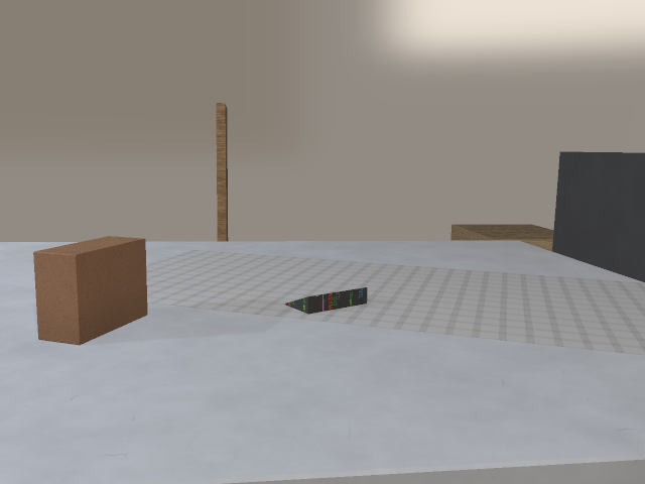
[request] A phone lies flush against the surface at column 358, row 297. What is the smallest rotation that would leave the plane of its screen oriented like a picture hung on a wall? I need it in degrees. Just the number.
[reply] 0
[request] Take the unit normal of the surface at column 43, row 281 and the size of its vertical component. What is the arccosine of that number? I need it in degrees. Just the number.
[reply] 90
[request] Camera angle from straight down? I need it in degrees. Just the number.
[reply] 81
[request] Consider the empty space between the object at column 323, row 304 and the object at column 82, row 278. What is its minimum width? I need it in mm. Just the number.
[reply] 140
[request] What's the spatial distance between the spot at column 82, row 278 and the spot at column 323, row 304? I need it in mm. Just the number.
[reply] 234
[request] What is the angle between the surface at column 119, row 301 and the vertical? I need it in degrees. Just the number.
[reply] 0
